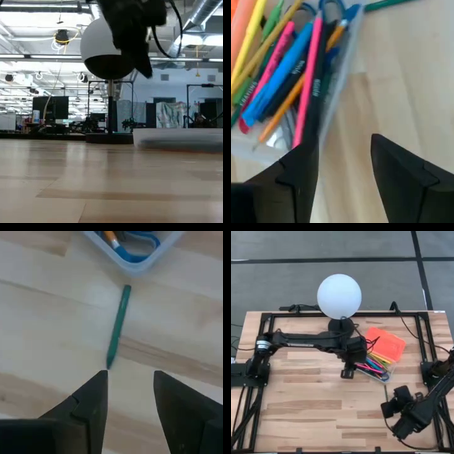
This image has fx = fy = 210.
Query: Does the pink-and-black pen located at column 300, row 126 lie on the left-hand or right-hand side of the gripper?
Result: left
Query: How far does the arm still need to advance before the fingertips are even with the pink-and-black pen located at column 300, row 126? No need to be exact.
Result: around 11 centimeters
Query: Determine, in the wrist camera frame, whether the TCP must shift up or down to point straight at the blue-handled scissors located at column 329, row 3.
Result: up
Query: Let me know the depth of the blue-handled scissors located at column 329, row 3. No need to be exact.
Result: around 26 centimeters
